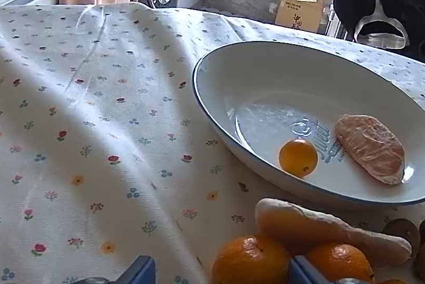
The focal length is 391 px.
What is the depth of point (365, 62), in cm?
47.7
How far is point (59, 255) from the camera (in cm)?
18.3
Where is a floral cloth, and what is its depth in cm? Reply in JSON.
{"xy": [18, 146], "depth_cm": 23.4}
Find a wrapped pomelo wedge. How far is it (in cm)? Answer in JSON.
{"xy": [370, 148], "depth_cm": 28.1}
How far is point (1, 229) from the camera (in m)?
0.18
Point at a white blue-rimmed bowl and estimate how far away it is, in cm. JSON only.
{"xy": [228, 58], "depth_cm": 31.5}
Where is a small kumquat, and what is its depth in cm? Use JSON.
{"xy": [298, 157], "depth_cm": 24.8}
